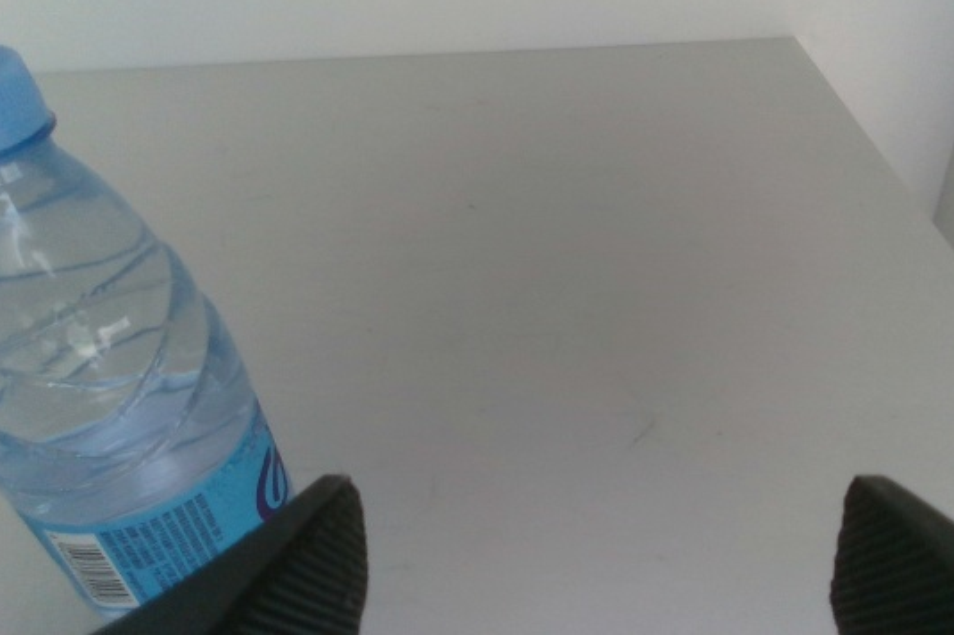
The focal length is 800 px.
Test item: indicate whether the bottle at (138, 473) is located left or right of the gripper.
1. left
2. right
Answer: 1. left
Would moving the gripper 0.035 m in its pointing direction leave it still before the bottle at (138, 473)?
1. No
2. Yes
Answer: 2. Yes
